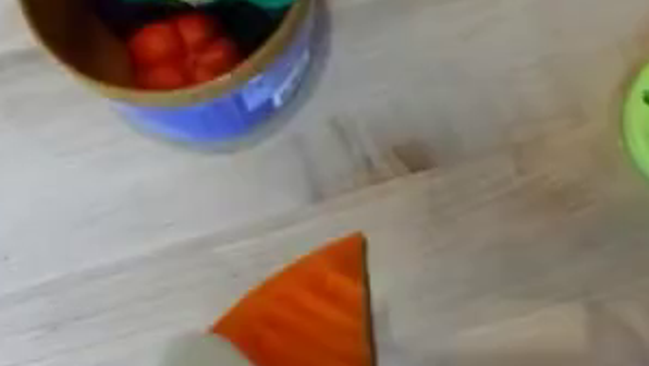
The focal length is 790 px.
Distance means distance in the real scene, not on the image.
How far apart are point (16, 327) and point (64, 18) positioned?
6.59 inches

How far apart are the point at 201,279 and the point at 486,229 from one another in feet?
0.530

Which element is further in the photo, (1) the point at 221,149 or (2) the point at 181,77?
(1) the point at 221,149

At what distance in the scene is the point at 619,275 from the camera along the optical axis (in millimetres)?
424

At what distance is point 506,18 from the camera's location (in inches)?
19.18

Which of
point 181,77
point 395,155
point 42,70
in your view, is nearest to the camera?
point 181,77

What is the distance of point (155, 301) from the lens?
44.0 cm

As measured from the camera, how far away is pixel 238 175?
464mm

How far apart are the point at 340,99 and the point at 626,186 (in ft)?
0.567

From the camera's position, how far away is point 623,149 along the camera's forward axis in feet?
1.476

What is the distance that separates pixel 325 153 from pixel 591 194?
0.154 metres

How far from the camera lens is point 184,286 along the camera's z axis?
17.39 inches

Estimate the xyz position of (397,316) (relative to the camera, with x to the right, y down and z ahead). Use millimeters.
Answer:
(40, 73, 426)

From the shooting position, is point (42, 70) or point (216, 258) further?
point (42, 70)

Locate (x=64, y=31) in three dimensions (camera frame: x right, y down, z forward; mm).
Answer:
(-132, -76, 424)

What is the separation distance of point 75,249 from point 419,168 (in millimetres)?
201

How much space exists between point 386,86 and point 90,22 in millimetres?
167

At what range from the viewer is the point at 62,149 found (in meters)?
0.482

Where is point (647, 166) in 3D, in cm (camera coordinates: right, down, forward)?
(17.9, -0.9, 43.0)

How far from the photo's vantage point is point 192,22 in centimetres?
42.7

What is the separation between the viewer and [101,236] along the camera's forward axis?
1.506 ft

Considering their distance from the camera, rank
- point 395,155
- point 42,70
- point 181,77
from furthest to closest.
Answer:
point 42,70, point 395,155, point 181,77
